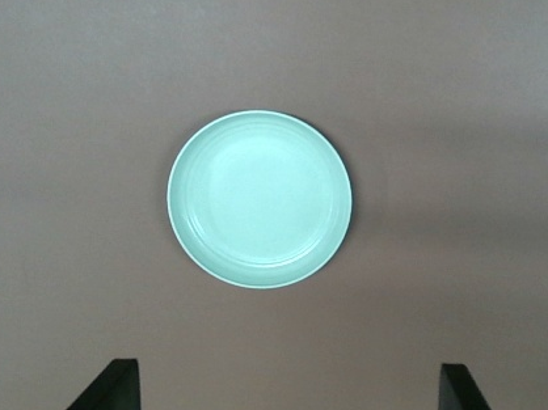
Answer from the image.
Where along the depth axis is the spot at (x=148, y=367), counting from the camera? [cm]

64.3

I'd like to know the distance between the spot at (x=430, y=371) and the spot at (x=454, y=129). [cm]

30.1

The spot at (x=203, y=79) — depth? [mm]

550

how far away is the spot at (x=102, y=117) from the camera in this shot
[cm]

56.8

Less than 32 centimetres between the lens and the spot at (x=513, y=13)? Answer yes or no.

No

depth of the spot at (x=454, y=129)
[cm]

54.3

